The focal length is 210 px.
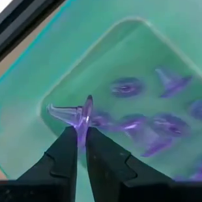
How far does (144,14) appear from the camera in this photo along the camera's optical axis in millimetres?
156

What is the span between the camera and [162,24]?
6.12 inches

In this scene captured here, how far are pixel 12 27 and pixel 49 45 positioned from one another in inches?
1.25

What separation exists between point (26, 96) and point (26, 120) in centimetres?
2.0

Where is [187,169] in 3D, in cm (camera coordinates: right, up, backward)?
(5.9, -4.8, -16.0)

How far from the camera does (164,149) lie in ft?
0.53

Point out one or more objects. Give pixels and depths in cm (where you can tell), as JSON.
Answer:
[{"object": "purple trinket", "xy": [77, 115]}, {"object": "teal bin", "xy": [21, 91], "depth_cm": 17.1}]

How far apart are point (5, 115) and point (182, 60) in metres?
0.15

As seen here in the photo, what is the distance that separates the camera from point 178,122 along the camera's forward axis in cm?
15.8

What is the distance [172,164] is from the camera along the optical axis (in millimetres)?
160

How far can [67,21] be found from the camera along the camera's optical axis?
162mm

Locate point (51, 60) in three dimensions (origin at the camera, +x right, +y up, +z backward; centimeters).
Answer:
(-4.0, 3.2, -16.6)

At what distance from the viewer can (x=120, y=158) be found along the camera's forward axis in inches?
2.91

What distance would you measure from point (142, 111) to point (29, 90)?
0.298 ft

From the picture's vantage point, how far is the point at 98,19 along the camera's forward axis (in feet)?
0.52
